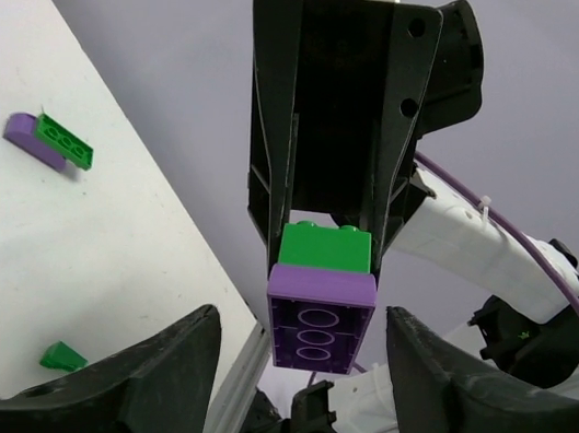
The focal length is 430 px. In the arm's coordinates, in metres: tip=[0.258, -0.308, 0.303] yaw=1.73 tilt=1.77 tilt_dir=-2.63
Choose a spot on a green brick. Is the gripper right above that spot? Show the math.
Green brick: at (309, 245)
Spot straight below the gripper: (301, 314)
Gap right in the image ~ -0.017 m
Gap up in the image ~ 0.012 m
Image right, in the arm's axes = (cos(yaw), sin(yaw)) = (cos(1.73), sin(1.73)) = (-0.159, 0.987)
Image up, in the arm's axes = (-sin(yaw), cos(yaw)) = (-0.987, -0.159)
Move = gap right * image right + gap up * image up = -0.017 * (-0.159, 0.987) + 0.012 * (-0.987, -0.159) = (-0.009, -0.019) m
Goal = tip + move = (0.258, -0.308) + (-0.009, -0.019) = (0.249, -0.327) m
Length of the move = sqrt((-0.009)**2 + (-0.019)**2) = 0.021 m
Lined up (within 0.02 m)? 0.021 >= 0.02, so no
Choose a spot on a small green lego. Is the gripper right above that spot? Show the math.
Small green lego: at (48, 131)
Spot straight below the gripper: (301, 314)
Gap right in the image ~ -0.146 m
Gap up in the image ~ 0.335 m
Image right, in the arm's axes = (cos(yaw), sin(yaw)) = (cos(1.73), sin(1.73)) = (-0.159, 0.987)
Image up, in the arm's axes = (-sin(yaw), cos(yaw)) = (-0.987, -0.159)
Move = gap right * image right + gap up * image up = -0.146 * (-0.159, 0.987) + 0.335 * (-0.987, -0.159) = (-0.307, -0.197) m
Goal = tip + move = (0.258, -0.308) + (-0.307, -0.197) = (-0.049, -0.505) m
Length of the move = sqrt((-0.307)**2 + (-0.197)**2) = 0.365 m
Lined up (within 0.02 m)? 0.365 >= 0.02, so no
